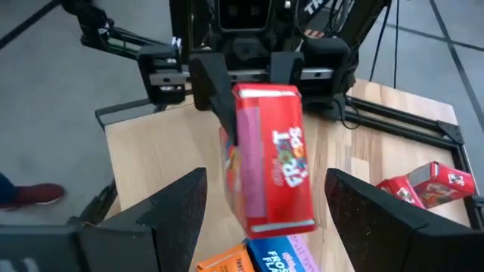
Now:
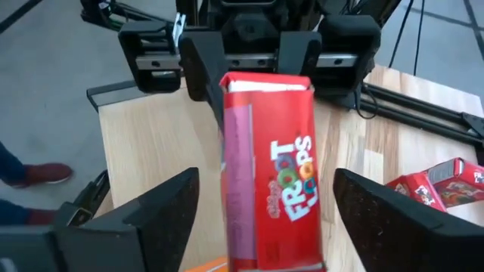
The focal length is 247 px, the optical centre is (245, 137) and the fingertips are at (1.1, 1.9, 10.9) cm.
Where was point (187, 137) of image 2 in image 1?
[188, 150]
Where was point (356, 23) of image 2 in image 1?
[329, 43]
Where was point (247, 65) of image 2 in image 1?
[244, 79]
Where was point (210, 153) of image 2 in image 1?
[209, 164]
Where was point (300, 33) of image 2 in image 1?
[287, 53]
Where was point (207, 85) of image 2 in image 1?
[212, 96]
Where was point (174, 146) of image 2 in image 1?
[176, 159]
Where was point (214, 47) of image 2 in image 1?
[218, 65]
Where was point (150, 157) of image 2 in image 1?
[155, 170]
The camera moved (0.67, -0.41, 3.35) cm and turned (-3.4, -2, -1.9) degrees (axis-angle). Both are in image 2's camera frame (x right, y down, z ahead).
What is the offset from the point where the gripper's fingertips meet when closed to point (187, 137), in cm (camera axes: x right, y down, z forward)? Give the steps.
Same point in image 1: (188, 150)
Lens distortion: small
Without the rotation = (188, 150) rotated by (3.4, 2, 1.9) degrees = (197, 134)
Parallax in x = 197 - 187 = 10 px
Pixels from centre = 197 - 245 = -48 px
Depth = (focal length * move right - pixels from centre * move ahead) / parallax = (247 * 0.67 - (-48) * 3.35) / 10 = (165.49 - (-160.8)) / 10 = 326.29 / 10 = 32.6 cm
Right of the camera = (x - centre x) * depth / focal length = (187 - 245) * 32.6 / 247 = -7.7 cm
Down from the camera = (y - centre y) * depth / focal length = (137 - 137) * 32.6 / 247 = 0.0 cm
Offset = (right, down, depth) - fingertips = (-7.7, 0.0, 32.6) - (1.1, 1.9, 10.9) = (-8.8, -1.9, 21.7) cm
Would closing now pinch that exact spot? no
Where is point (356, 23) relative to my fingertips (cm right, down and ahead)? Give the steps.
Same point in image 1: (329, 43)
Lens distortion: small, but the shift is too small to rely on once the turn is undone
Depth by eye: about 18.3 cm
Right of the camera: about 8.4 cm
Down from the camera: about -8.6 cm
Offset = (right, down, depth) - fingertips = (8.4, -8.6, 18.3) - (1.1, 1.9, 10.9) = (7.3, -10.5, 7.4) cm
Would closing now pinch that exact spot? no
